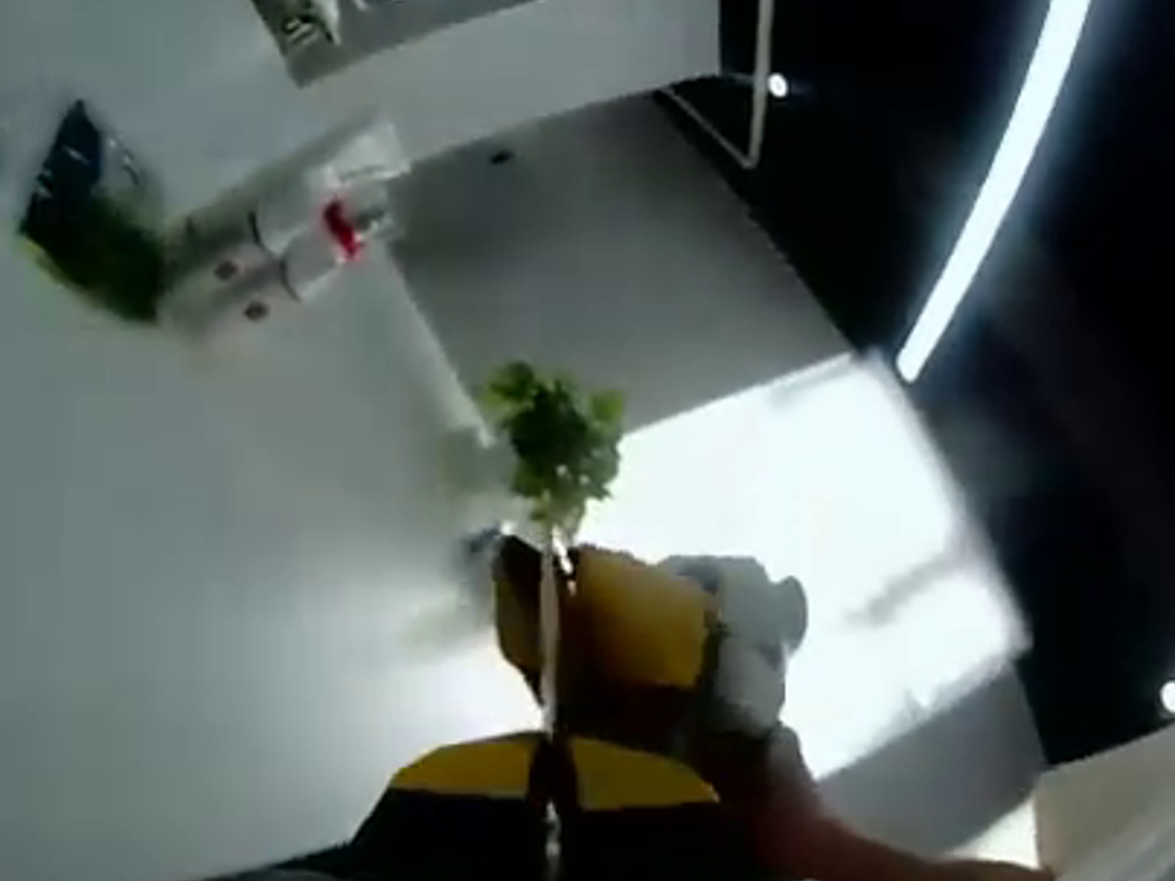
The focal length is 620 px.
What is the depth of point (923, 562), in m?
2.41
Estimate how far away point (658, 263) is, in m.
3.05
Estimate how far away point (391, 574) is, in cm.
60.7
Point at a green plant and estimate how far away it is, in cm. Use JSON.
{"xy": [565, 431], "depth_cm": 127.5}
